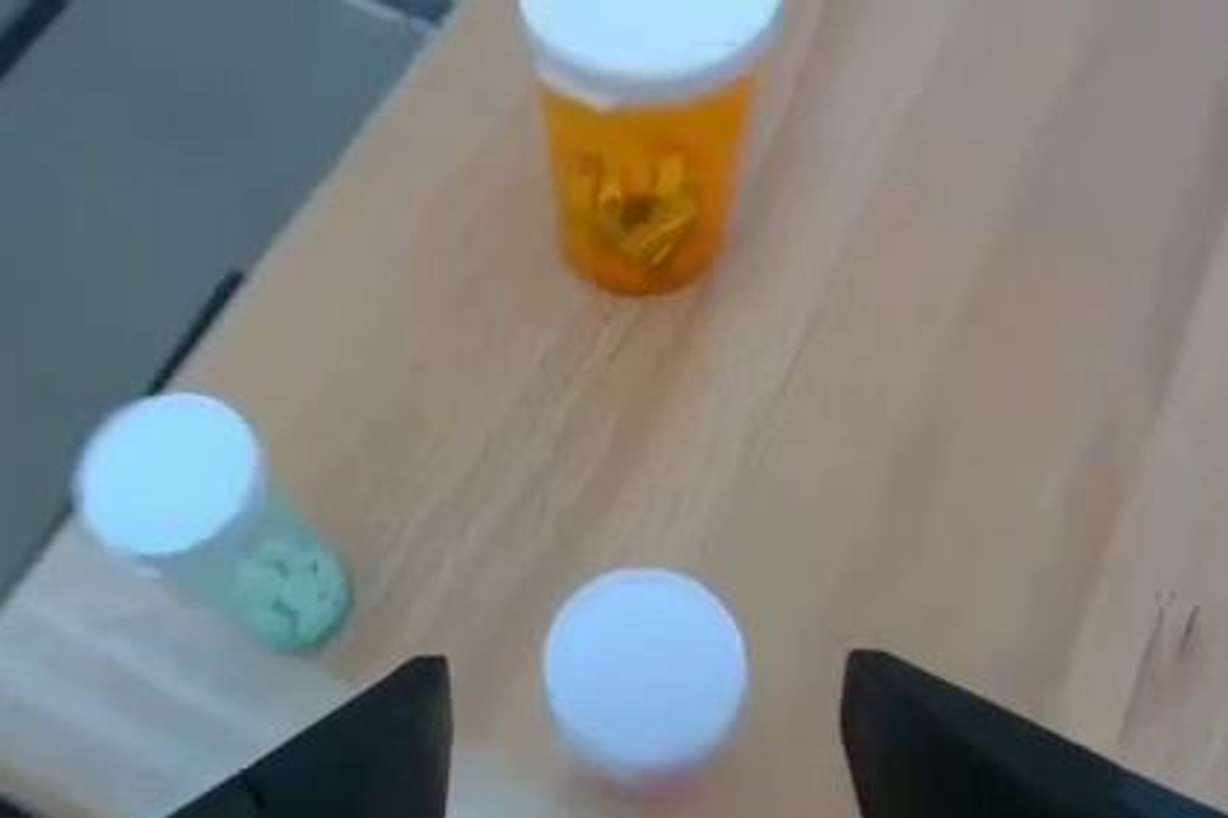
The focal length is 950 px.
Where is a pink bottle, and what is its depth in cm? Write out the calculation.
Position in the image: (647, 676)
Edge pixels: (644, 569), (644, 775)
Span in the image = 775 - 569 = 206 px
Actual span: about 2.6 cm
Depth = focal length * actual span / span in the image = 950 * 2.6 / 206 = 12.0 cm
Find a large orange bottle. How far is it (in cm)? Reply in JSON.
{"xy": [647, 147], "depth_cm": 17.0}
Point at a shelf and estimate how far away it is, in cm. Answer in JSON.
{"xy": [1019, 438], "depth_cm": 19.3}
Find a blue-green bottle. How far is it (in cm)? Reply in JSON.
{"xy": [202, 519], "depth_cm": 13.7}
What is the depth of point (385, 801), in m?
0.079
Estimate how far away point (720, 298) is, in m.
0.208
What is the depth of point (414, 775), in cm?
8.8
